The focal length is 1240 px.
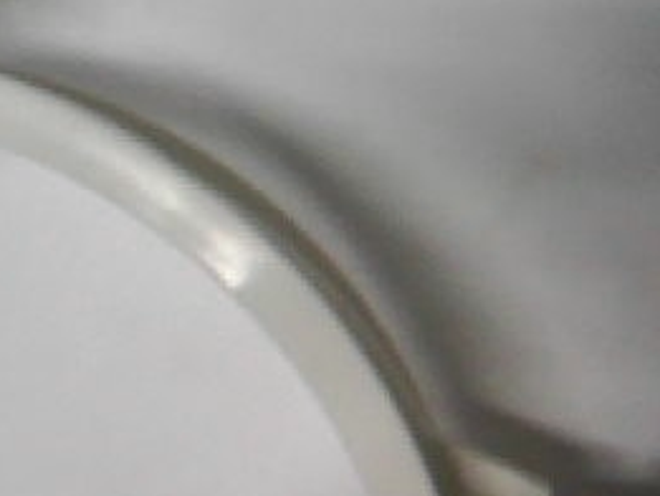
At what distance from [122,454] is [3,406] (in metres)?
0.015

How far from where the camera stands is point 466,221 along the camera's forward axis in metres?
0.131

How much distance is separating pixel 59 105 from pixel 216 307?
0.035m

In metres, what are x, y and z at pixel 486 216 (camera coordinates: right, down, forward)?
(0.017, -0.003, 0.131)

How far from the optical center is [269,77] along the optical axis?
0.135 meters

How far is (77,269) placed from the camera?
0.469 feet

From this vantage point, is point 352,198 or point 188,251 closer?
point 188,251

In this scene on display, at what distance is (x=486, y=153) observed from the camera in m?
0.130

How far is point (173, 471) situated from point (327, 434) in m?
0.018

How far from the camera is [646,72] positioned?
12.6 centimetres

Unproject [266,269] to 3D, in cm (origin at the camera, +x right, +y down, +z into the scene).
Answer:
(-0.5, 0.2, 10.8)

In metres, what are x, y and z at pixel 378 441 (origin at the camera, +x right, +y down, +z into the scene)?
(0.004, 0.017, 0.108)

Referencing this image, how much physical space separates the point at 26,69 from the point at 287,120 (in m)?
0.029

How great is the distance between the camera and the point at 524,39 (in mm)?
129

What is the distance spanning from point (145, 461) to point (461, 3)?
62 mm

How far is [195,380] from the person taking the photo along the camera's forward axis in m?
0.141

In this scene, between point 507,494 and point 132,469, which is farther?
point 132,469

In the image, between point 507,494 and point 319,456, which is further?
point 319,456

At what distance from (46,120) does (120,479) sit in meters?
0.050

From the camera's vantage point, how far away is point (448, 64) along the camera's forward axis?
0.429ft

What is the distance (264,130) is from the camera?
135 millimetres
